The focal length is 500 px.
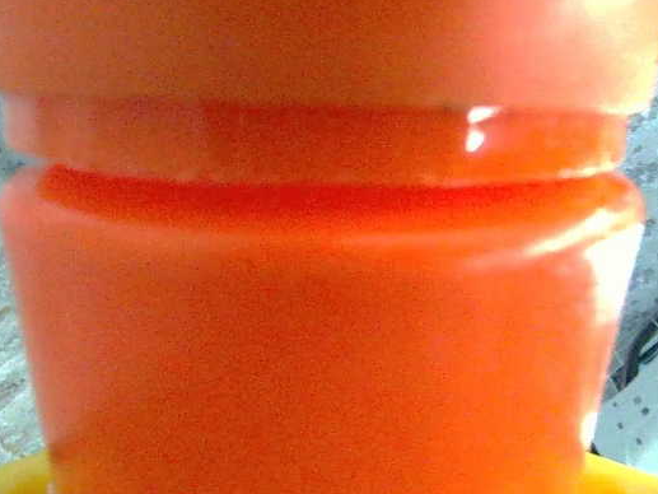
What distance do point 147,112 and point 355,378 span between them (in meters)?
0.03

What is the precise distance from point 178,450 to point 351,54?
0.04 meters

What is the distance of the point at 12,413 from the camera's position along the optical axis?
15.43 inches

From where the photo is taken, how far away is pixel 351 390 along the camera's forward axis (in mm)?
46

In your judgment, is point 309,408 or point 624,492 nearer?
point 309,408

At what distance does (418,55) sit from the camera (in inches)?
1.71

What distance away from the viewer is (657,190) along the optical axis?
663mm

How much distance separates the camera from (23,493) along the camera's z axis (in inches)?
2.51

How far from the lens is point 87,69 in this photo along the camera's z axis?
0.04m

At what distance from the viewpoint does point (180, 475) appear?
0.161 ft

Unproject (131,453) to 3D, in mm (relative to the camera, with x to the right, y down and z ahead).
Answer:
(-20, 21, 49)

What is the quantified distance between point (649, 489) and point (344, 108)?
0.214 ft

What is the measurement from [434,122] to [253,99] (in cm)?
1.6

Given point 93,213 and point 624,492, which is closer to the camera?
point 93,213

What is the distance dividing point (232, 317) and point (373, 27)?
1.09 inches

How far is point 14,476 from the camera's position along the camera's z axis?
0.07m

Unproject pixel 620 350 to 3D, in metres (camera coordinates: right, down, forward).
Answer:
(0.467, 0.167, 0.811)

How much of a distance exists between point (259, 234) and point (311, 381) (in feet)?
0.05

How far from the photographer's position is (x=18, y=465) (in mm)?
68

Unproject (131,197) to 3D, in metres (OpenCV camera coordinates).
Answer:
(-0.019, -0.005, 0.047)
